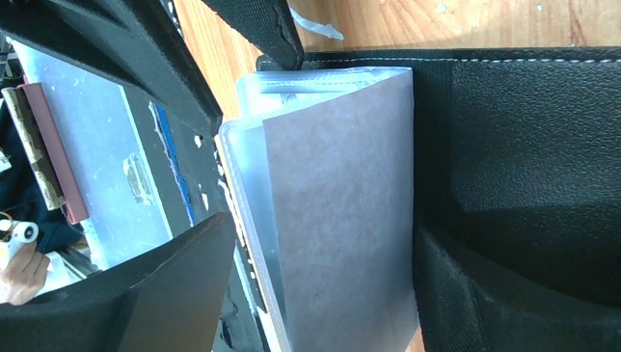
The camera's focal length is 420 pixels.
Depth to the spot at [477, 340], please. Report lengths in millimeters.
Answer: around 74 mm
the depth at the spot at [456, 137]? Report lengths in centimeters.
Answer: around 12.3 cm
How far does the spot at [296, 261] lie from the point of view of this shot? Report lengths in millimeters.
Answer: around 105 mm
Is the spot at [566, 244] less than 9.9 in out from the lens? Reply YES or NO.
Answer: YES
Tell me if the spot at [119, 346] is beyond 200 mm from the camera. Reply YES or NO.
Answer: NO
